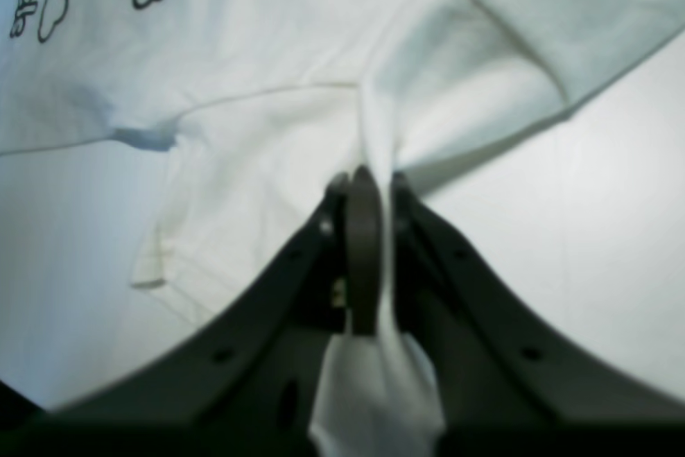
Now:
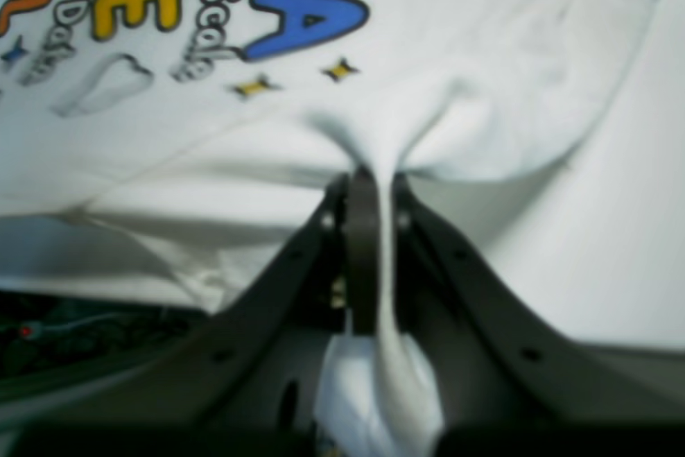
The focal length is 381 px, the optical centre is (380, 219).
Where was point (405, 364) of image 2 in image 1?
moved
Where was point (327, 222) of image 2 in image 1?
on the gripper
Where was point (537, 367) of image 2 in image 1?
on the gripper
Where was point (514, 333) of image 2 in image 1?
on the gripper
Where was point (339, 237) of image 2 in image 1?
on the gripper
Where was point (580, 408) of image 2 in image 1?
on the gripper
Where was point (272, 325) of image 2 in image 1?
on the gripper
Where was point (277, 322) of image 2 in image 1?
on the gripper
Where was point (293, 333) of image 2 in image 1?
on the gripper
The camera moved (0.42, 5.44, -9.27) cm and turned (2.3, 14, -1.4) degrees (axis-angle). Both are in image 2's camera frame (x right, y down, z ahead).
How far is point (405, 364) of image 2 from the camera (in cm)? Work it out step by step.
Match in image 1: it moved, so can't triangulate
Depth ≈ 9.9 cm
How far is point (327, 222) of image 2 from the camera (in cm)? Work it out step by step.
Match in image 1: it moves with the camera, so can't triangulate
Depth ≈ 9.4 cm
